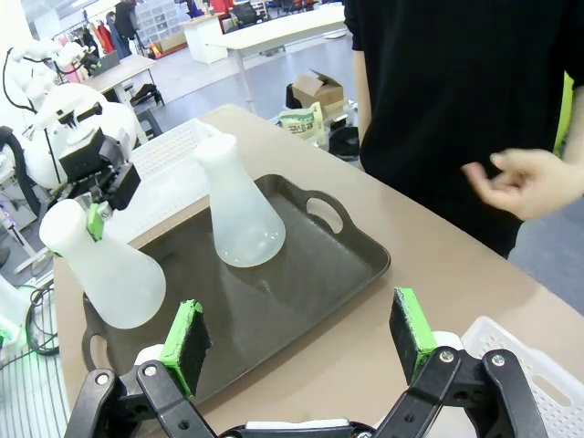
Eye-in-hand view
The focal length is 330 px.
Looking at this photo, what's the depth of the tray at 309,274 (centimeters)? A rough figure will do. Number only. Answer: 44
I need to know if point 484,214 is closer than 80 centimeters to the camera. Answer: yes
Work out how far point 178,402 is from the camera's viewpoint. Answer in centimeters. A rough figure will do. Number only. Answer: 7
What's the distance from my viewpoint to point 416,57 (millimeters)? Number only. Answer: 380
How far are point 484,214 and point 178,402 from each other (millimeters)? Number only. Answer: 523
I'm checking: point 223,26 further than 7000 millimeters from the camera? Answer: no
